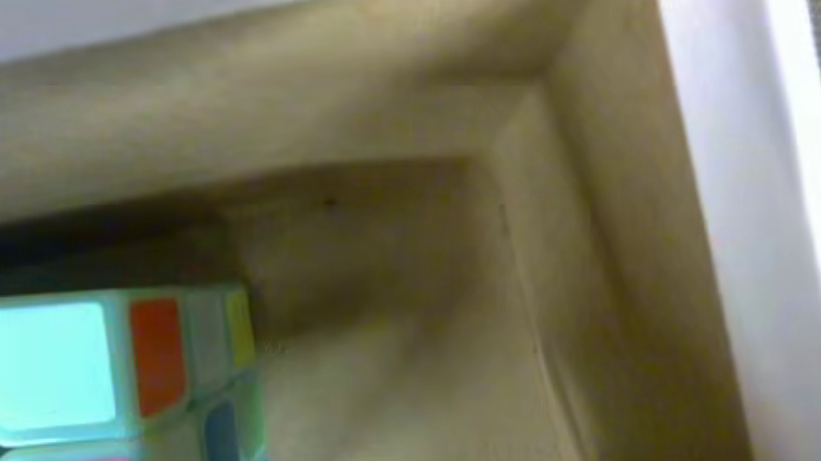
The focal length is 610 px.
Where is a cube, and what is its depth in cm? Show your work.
Location: (77, 354)
Endpoints: (74, 294), (86, 439)
Size in the image = √((86 - 74)² + (439 - 294)²) = 145 px
Real size ≈ 1.8 cm
Distance = focal length · real size / size in the image = 610 · 1.8 / 145 = 7.6 cm
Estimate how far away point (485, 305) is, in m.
0.135
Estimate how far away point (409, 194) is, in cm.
13.2
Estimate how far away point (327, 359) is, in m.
0.134
